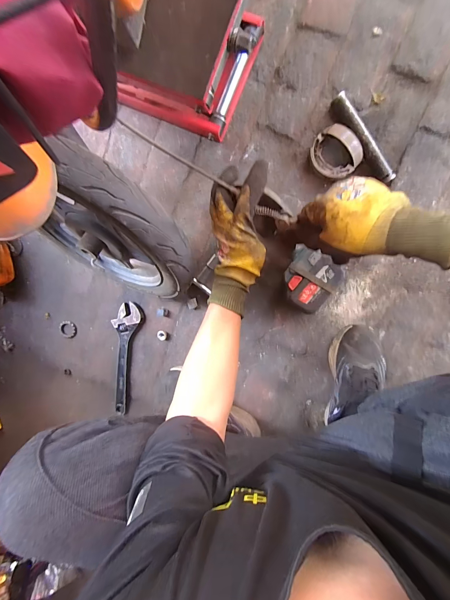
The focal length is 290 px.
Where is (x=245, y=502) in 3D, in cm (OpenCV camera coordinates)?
(1.9, 18.4, 26.4)

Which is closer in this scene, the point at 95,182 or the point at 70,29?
the point at 70,29

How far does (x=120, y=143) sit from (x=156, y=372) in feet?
1.777

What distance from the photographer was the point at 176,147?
0.654m

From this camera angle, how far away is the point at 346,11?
57.3cm

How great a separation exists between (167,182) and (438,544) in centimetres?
68.4

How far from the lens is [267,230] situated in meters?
0.445

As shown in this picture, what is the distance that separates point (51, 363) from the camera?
2.496ft

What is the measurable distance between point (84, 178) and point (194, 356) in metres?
0.265

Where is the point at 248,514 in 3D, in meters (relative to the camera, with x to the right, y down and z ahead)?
(0.020, 0.182, 0.246)

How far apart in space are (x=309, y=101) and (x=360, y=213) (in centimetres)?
44.1

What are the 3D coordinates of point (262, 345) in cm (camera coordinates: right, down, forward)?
(8.6, 10.4, 67.1)

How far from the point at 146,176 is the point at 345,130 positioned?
1.402 feet

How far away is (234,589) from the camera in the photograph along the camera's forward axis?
18.5 cm

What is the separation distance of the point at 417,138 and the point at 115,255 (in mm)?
629

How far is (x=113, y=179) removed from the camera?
0.359 meters

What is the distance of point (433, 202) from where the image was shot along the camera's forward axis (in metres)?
0.593

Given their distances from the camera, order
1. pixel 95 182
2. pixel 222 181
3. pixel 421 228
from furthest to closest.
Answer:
1. pixel 222 181
2. pixel 95 182
3. pixel 421 228

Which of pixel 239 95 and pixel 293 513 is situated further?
pixel 239 95

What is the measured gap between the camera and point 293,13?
23.17 inches

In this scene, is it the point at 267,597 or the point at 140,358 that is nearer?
the point at 267,597

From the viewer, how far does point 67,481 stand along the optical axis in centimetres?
29.6

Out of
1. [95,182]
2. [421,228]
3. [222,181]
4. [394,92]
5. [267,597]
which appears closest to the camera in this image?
[267,597]
